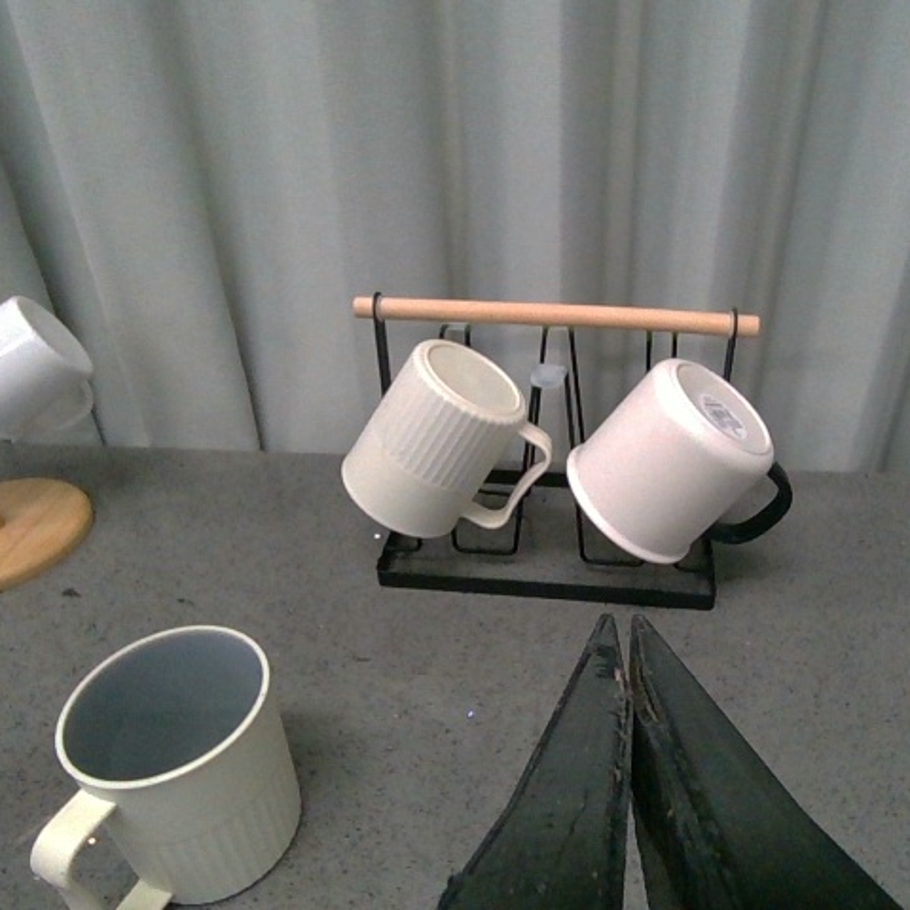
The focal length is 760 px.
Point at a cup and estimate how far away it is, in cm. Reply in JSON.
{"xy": [450, 416], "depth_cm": 41.5}
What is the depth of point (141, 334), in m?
0.59
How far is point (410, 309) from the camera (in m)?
0.47
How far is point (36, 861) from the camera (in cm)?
26.7
